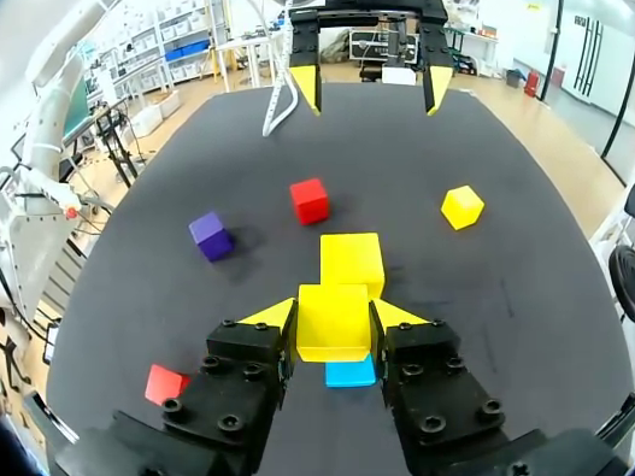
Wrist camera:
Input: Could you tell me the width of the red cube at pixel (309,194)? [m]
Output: 0.032m
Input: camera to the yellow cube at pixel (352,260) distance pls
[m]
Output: 0.122m
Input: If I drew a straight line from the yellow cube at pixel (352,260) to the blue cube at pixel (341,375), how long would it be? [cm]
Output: 7.7cm
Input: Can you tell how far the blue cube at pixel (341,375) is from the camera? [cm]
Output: 13.2cm
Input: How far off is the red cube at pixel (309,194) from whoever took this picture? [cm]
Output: 24.3cm
